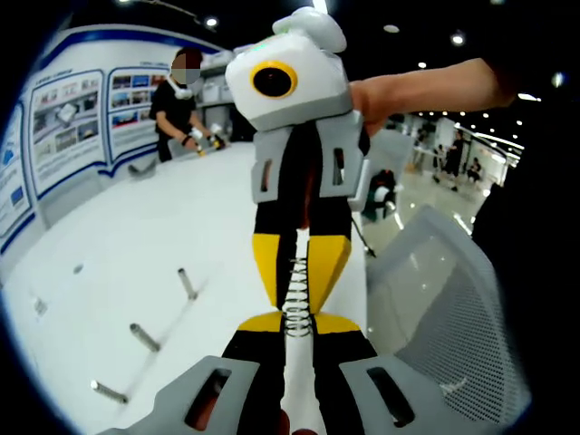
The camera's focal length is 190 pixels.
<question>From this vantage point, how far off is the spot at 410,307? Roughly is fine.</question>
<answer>~21cm</answer>
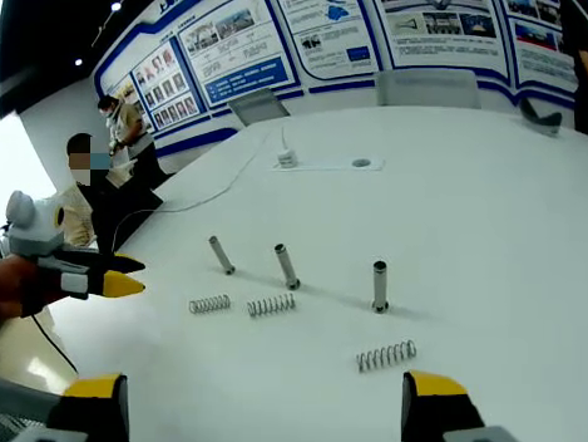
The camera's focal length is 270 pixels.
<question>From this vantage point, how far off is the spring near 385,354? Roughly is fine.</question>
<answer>~20cm</answer>
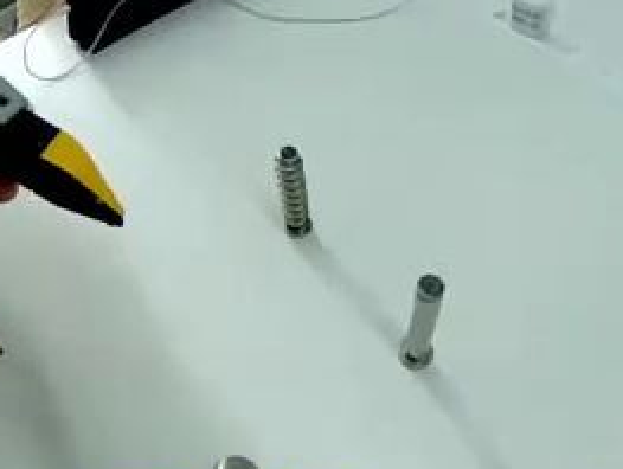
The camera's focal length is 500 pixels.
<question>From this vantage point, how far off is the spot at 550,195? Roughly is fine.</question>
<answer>~30cm</answer>
